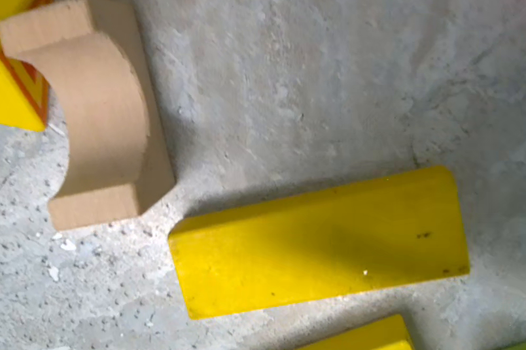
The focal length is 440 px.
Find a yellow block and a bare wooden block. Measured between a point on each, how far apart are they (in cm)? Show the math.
Yellow block: at (367, 236), depth ~ 13.4 cm
Bare wooden block: at (79, 40), depth ~ 12.4 cm
Difference across the image ~ 9.9 cm
Depth difference = 13.4 - 12.4 = 1.0 cm
Distance = sqrt(difference across the image**2 + depth difference**2) = sqrt(9.9**2 + 1.0**2) = 10.0 cm
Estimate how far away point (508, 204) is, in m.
0.142
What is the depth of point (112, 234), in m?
0.162
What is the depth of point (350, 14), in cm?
13.8
